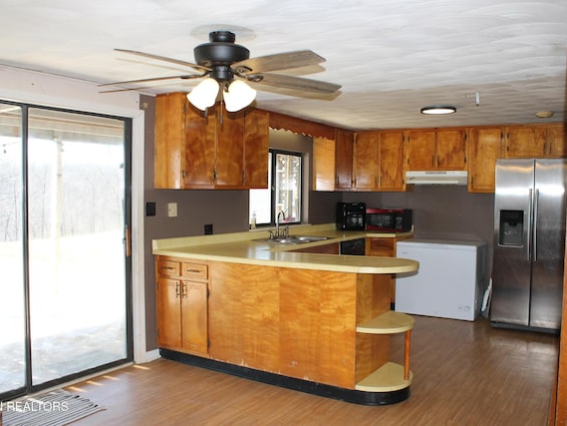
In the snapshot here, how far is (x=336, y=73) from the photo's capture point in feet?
11.1

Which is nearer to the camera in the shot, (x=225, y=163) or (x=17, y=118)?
(x=17, y=118)

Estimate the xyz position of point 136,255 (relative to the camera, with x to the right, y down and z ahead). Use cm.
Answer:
(-116, 34, 417)

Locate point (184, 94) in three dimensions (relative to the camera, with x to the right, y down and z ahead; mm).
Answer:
(-768, -924, 4115)

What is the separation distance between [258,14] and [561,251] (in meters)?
4.13

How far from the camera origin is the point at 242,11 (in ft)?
7.34

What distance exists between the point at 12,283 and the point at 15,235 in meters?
0.31

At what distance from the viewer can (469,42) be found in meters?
2.64

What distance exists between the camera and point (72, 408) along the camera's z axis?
3356 millimetres

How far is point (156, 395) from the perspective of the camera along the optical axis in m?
3.57

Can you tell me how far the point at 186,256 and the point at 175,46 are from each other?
1832 mm

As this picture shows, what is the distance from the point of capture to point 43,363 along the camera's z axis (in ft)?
12.1

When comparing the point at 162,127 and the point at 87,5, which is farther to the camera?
the point at 162,127

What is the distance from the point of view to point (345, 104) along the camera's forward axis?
4538mm

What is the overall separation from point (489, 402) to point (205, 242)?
8.59 feet

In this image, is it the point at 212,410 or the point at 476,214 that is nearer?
the point at 212,410

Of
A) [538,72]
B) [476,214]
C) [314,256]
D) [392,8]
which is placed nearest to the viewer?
[392,8]

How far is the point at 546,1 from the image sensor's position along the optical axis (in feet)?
6.77

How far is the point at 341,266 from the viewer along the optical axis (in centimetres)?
338

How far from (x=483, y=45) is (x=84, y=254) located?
3.03 metres

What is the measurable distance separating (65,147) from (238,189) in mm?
1467

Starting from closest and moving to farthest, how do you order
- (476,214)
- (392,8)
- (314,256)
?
(392,8)
(314,256)
(476,214)

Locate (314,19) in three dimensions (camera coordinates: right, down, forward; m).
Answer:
(0.14, -0.87, 2.35)
